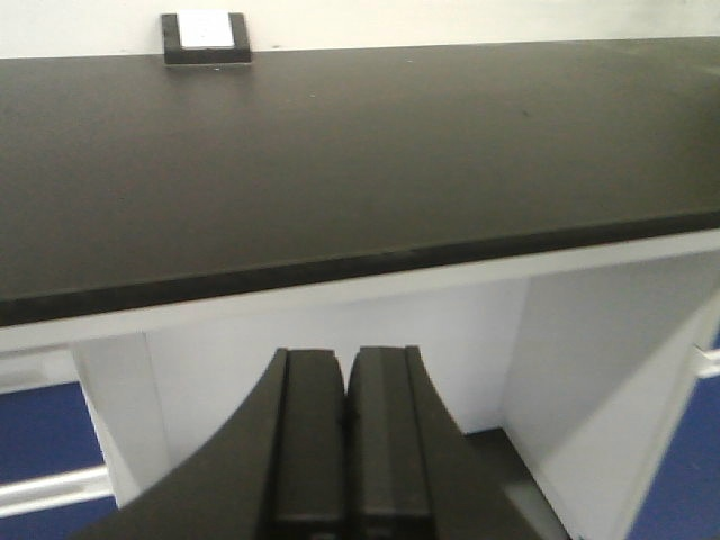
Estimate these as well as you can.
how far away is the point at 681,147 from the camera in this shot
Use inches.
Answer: That's 26.1 in.
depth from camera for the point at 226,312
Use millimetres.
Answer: Around 440 mm.
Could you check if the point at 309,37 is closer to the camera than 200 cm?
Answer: Yes.
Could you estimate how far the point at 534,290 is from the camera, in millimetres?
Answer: It's about 1006 mm away.
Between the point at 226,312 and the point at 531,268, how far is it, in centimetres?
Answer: The distance is about 27.6 cm.
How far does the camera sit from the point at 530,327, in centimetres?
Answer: That's 103.6 cm.
